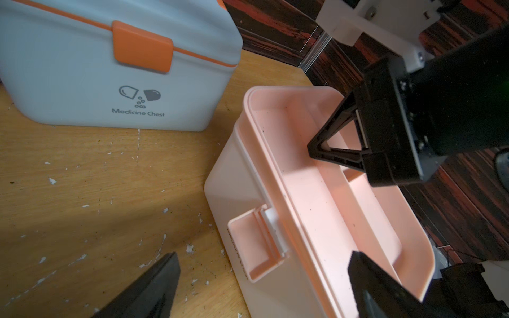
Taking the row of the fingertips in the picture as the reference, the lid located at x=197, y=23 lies above it.
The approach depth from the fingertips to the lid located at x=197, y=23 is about 15.4 cm.
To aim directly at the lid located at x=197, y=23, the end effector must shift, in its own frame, up.
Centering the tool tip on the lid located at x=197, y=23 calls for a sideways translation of 6.3 cm left.
